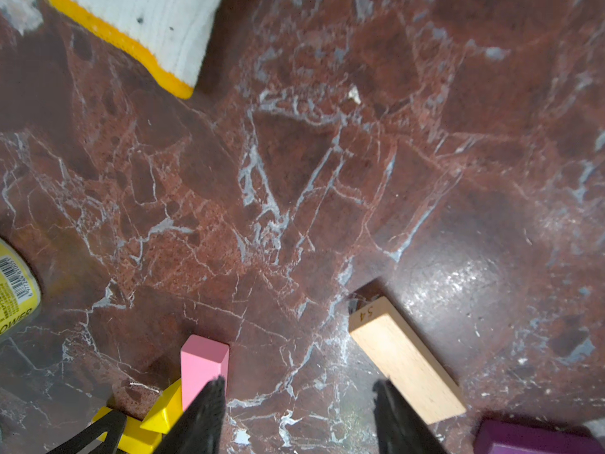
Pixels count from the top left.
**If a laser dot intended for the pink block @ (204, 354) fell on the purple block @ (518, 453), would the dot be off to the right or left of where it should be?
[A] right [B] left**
A

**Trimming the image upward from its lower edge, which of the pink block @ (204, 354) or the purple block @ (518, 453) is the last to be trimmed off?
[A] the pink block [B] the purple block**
A

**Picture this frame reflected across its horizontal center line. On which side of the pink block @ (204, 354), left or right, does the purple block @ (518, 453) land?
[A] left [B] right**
B

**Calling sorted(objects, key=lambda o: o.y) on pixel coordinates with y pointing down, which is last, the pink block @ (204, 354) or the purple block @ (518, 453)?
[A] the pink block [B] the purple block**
B

